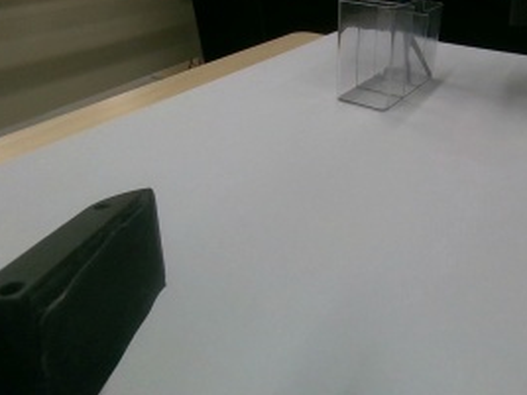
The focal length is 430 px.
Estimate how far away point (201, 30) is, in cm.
136.7
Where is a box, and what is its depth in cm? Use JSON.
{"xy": [388, 30], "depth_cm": 38.9}
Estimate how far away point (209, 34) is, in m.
1.378
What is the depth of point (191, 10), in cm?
180.2
